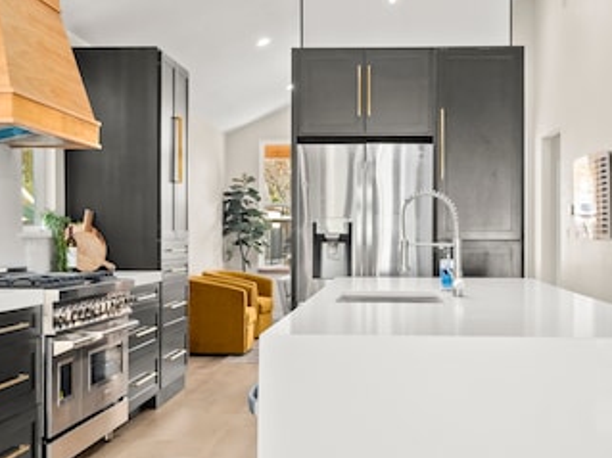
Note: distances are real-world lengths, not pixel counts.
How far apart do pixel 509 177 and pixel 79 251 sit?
2787 mm

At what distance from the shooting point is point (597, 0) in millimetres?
6764

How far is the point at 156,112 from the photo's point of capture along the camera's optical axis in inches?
223

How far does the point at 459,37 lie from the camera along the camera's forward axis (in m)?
6.52

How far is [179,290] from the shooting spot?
6.12 meters

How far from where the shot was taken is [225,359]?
767 centimetres

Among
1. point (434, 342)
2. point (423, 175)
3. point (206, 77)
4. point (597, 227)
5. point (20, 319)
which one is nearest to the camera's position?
point (434, 342)

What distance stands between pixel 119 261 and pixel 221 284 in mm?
2311

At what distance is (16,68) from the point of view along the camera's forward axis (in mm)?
4131

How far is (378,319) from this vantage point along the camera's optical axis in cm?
220

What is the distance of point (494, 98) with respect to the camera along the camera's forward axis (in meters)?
5.62

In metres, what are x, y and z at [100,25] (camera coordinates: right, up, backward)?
(-1.47, 1.46, -6.32)

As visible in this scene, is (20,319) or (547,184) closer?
(20,319)

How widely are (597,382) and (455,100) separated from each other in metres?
3.98

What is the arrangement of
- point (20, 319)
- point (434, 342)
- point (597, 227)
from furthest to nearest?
point (597, 227) → point (20, 319) → point (434, 342)

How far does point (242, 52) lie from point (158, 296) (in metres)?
3.58

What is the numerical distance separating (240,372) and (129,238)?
1786 millimetres

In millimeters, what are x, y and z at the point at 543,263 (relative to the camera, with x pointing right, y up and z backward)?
(2540, -369, -9070)

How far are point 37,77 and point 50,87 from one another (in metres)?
0.15

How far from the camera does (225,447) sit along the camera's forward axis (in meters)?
4.45

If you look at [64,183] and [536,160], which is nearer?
[64,183]

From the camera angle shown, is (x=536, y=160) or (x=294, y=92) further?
(x=536, y=160)

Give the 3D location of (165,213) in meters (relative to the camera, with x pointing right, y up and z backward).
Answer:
(-0.93, 0.10, -5.78)
